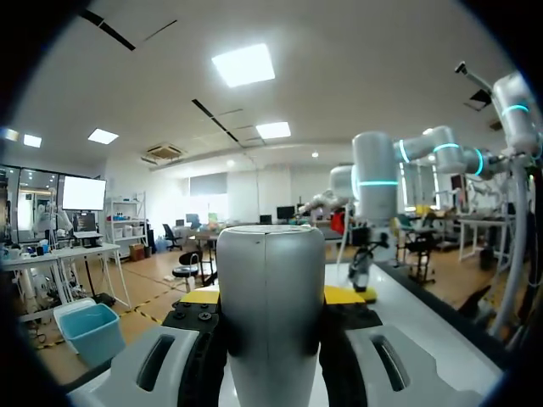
**Question:** For the spot at (126,151) and the spot at (183,275), how much farther from the camera is the first, in m?
**Answer:** 1.31 metres

**Question:** What is the distance between the camera and the spot at (260,101), in m?
**Answer:** 2.29 metres

**Question:** How far off is the spot at (173,197) from whoever took this picture, in m?
**Answer:** 5.06 metres

**Question:** What's the depth of the spot at (239,174) in this frame, in m?
**Answer:** 5.10 metres

**Question:** Camera-to-spot at (167,90) range, in m?
**Answer:** 1.61 metres

**Question:** Work out how far the spot at (159,175) is from the camera's viewpoint. Report lengths in m.
**Answer:** 4.55 metres

